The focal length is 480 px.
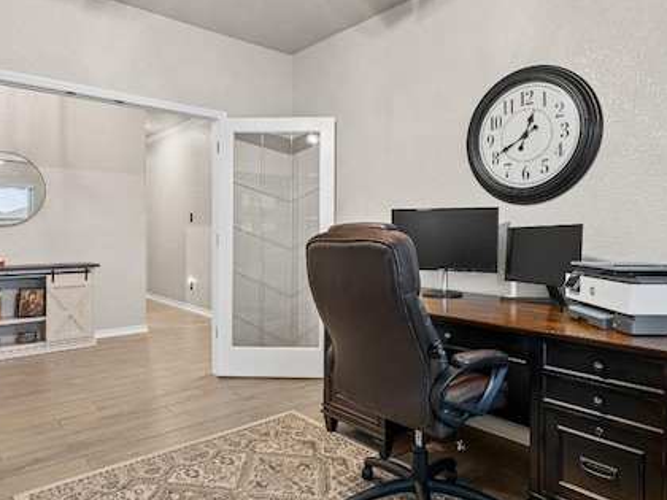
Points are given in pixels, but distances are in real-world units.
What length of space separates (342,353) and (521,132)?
5.39ft

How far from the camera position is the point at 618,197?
2333 mm

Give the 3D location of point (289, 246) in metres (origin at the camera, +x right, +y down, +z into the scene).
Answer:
(-0.37, -0.03, 4.02)

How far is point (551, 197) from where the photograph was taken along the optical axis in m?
2.57

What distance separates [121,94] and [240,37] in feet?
3.77

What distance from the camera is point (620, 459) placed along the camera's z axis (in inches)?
66.6

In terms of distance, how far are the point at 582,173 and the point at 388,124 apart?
1.43 metres

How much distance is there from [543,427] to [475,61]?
2.11 m

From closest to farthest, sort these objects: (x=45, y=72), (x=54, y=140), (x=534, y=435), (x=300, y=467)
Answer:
(x=534, y=435) < (x=300, y=467) < (x=45, y=72) < (x=54, y=140)

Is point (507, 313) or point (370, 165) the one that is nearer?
point (507, 313)

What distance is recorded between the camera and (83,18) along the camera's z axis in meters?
3.14

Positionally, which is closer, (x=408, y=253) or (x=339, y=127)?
(x=408, y=253)

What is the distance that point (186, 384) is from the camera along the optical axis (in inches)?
144

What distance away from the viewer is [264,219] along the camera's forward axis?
3978 mm

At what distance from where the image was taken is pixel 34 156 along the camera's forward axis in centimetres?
486

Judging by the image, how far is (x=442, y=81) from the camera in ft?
10.1

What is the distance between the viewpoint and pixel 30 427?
2.86 metres

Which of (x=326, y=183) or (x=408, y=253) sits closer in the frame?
(x=408, y=253)

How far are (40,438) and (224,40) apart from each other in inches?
123

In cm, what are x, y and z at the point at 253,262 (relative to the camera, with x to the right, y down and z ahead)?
(-67, 10, 397)

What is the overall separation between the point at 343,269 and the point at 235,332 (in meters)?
2.40

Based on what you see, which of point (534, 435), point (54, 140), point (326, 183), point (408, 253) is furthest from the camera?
point (54, 140)

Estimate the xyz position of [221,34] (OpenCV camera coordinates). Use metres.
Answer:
(-0.92, -1.77, 3.83)
